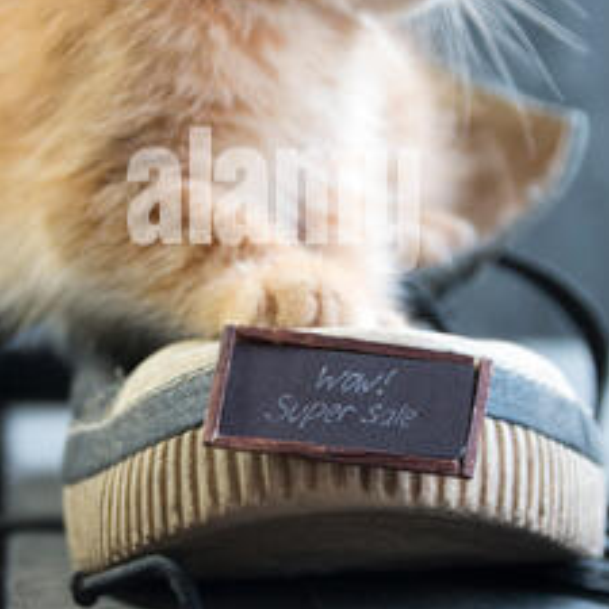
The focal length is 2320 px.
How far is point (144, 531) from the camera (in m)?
0.449
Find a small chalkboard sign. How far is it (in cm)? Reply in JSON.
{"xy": [347, 401], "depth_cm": 42.9}
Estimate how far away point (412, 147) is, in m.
0.567
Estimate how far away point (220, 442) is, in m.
0.426
